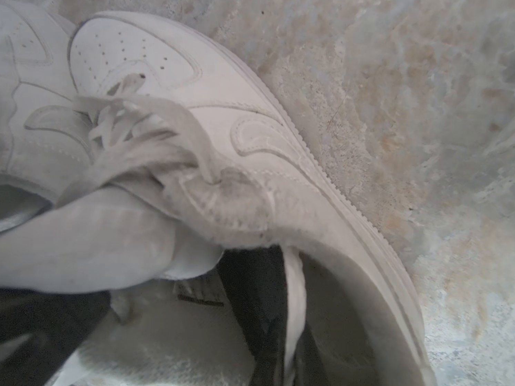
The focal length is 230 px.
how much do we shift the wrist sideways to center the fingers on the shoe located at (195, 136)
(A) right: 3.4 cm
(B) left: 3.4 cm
(B)
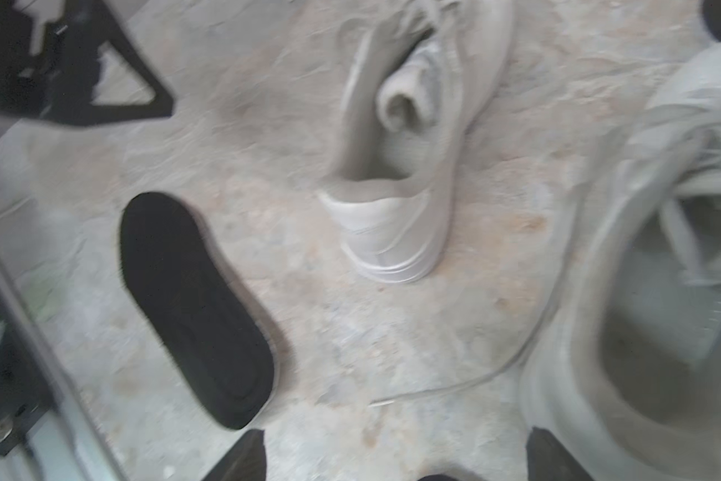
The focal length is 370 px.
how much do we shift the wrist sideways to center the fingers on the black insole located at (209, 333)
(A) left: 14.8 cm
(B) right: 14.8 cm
(A)
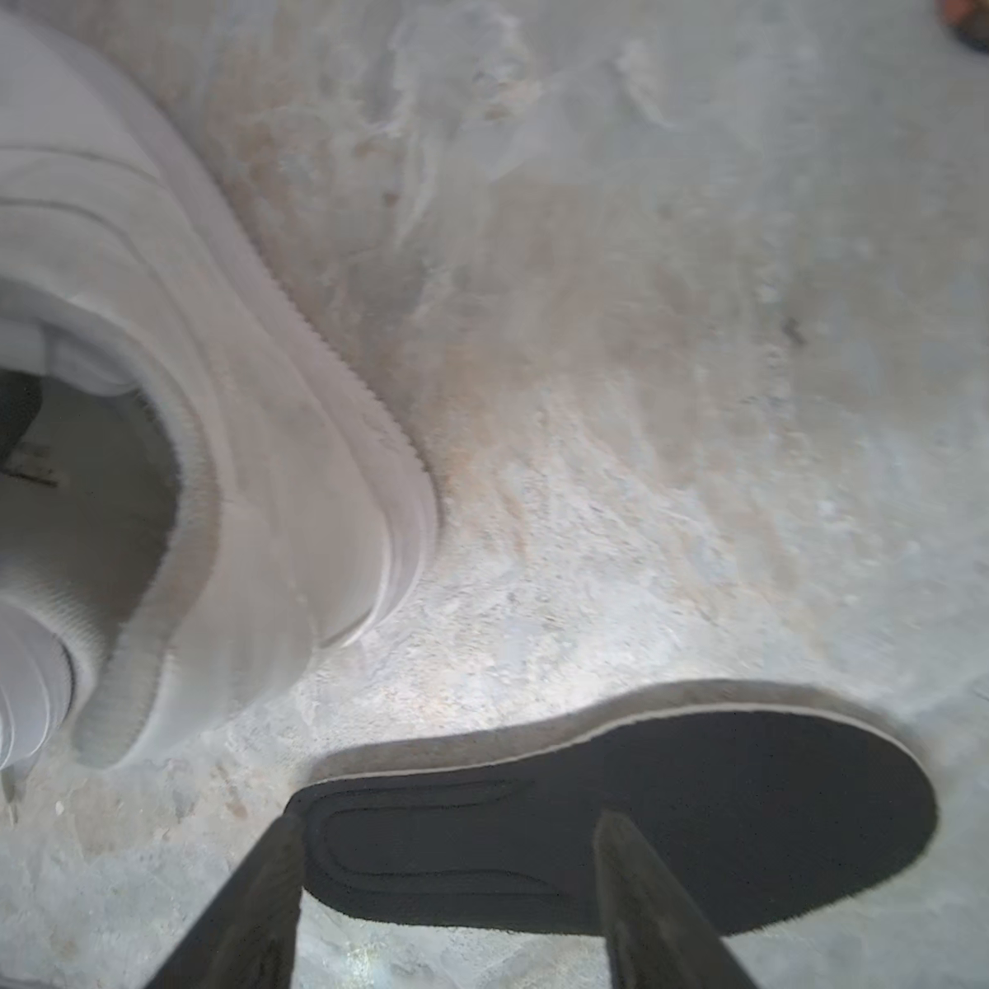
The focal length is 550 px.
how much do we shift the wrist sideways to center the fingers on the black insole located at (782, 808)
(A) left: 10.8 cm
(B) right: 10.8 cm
(B)
